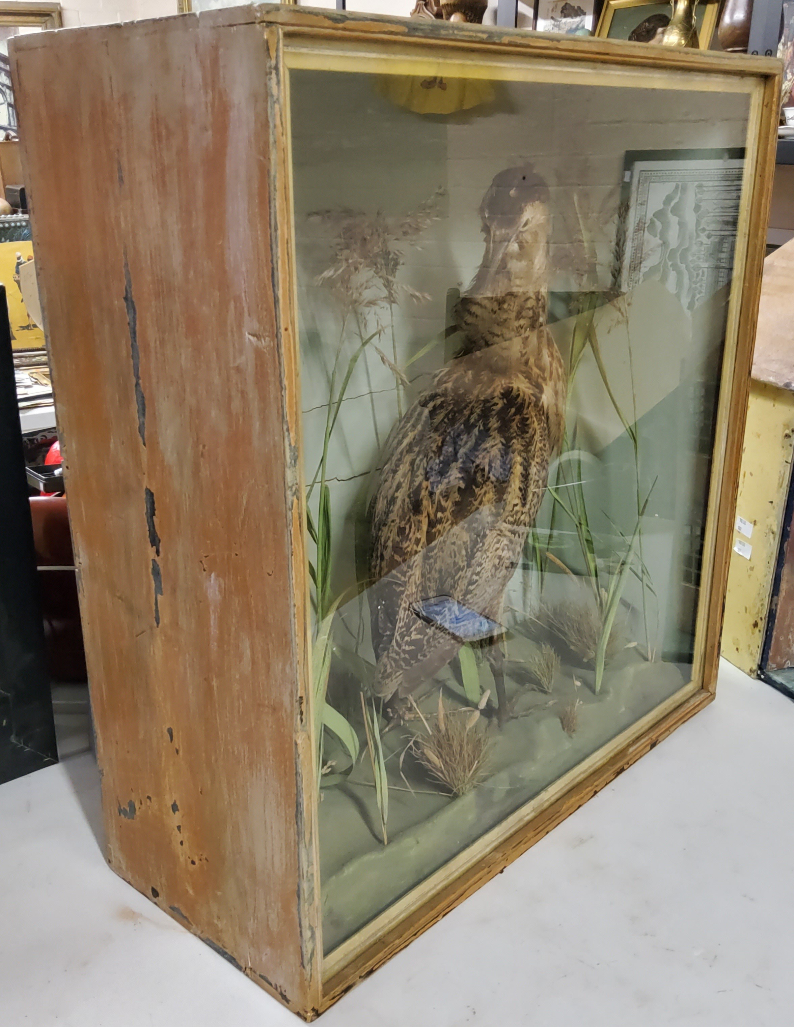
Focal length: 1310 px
How far into the scene is the taxidermy bittern, counting from the camera? Answer in a sentence.
=> Its depth is about 1.24 m.
What's the distance from my viewpoint to the wooden display case at pixel (387,445)? Tell me briefly.
=> 1.16 m, roughly.
I need to know: is the glass front panel at pixel (500,439) nearer the camera than the spot at (240,618) is?
=> no
Can you tell how far the spot at (492,701) is from the camera? Answer in a sentence.
=> I'd say 1.37 m.
How far off is the glass front panel at pixel (500,439) from the taxidermy bittern at pixel (468,458)? Answer in a sentence.
=> My estimate is 0.05 m.
